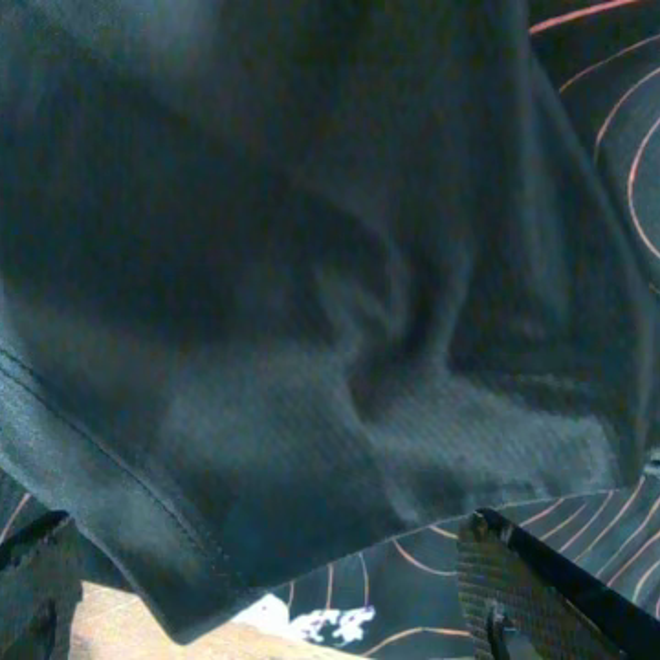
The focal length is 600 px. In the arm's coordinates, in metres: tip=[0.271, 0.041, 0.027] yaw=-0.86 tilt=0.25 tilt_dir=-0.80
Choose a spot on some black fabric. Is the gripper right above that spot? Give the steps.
Black fabric: pixel (217, 250)
Spot straight below the gripper: (229, 428)
Offset right in the image ≈ 0.000 m
Offset up in the image ≈ 0.037 m
Image right, in the arm's axes = (cos(yaw), sin(yaw)) = (cos(-0.86), sin(-0.86)) = (0.652, -0.758)
Image up, in the arm's axes = (-sin(yaw), cos(yaw)) = (0.758, 0.652)
Move = offset right × image right + offset up × image up = 0.000 × (0.652, -0.758) + 0.037 × (0.758, 0.652) = (0.028, 0.024) m
Target = tip + move = (0.271, 0.041) + (0.028, 0.024) = (0.299, 0.065) m
Distance to move = √(0.028² + 0.024²) = 0.037 m
Lined up (within 0.02 m)? 0.037 ≥ 0.02, so no
